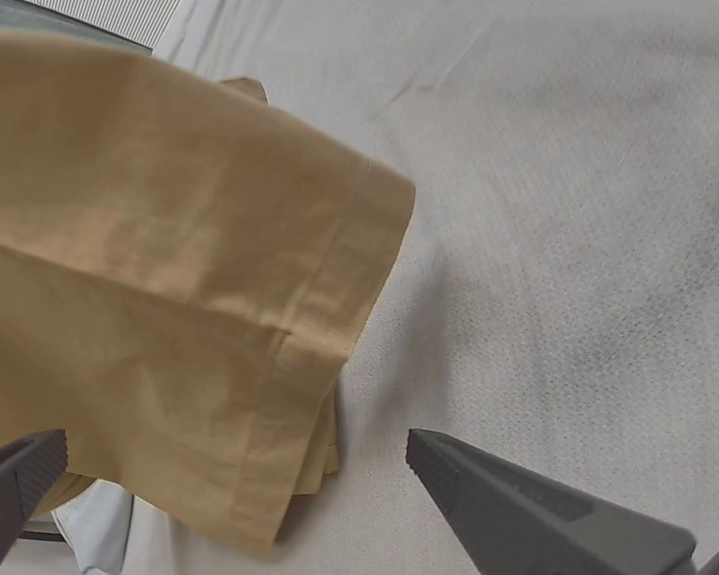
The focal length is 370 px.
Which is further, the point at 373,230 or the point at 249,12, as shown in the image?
the point at 249,12

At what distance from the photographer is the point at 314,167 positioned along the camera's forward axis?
0.356 feet

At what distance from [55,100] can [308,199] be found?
0.276ft

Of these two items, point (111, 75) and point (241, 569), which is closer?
point (111, 75)

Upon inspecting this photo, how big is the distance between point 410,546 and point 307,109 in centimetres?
25.2

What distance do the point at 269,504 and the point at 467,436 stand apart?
0.09 m

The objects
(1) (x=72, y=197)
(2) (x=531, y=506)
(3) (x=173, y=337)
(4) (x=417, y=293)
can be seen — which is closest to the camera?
(2) (x=531, y=506)

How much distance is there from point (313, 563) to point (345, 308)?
13.8 cm

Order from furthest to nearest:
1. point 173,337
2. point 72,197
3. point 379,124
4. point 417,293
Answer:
point 379,124 > point 417,293 > point 173,337 > point 72,197

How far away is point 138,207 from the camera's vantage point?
9.3 cm

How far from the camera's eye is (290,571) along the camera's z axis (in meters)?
0.17

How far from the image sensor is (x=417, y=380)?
0.15 metres

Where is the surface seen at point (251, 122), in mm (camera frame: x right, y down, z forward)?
(-29, -48, 97)

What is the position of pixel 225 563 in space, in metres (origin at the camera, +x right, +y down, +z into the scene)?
(-0.074, 0.188, 0.206)

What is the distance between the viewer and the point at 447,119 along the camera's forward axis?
0.524ft

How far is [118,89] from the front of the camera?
0.265 ft

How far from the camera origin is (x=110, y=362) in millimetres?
115

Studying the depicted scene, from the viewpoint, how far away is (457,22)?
159mm

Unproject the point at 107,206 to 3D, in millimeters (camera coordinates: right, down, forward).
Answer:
(-73, -24, 90)

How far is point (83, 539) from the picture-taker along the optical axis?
0.993 feet

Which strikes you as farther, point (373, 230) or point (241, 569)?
point (241, 569)

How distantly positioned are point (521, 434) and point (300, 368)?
77mm
